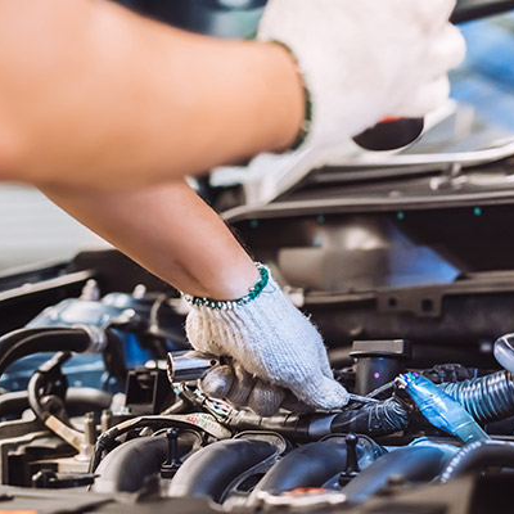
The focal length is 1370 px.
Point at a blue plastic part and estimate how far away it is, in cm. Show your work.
Location: (442, 409)
Opposite edges: (401, 375), (486, 440)
Size in the image = sqrt((486 - 401)**2 + (440 - 375)**2) = 107 px
True size ~ 7.6 cm
Distance = focal length * true size / size in the image = 1370 * 7.6 / 107 = 97.3 cm
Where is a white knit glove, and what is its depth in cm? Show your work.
Location: (265, 355)
Opposite edges: (189, 314), (347, 400)
Size in the image = sqrt((347 - 189)**2 + (400 - 314)**2) = 180 px
True size ~ 13.5 cm
Distance = focal length * true size / size in the image = 1370 * 13.5 / 180 = 102.8 cm
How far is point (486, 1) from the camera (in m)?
1.26
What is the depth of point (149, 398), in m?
1.20
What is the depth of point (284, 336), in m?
1.02
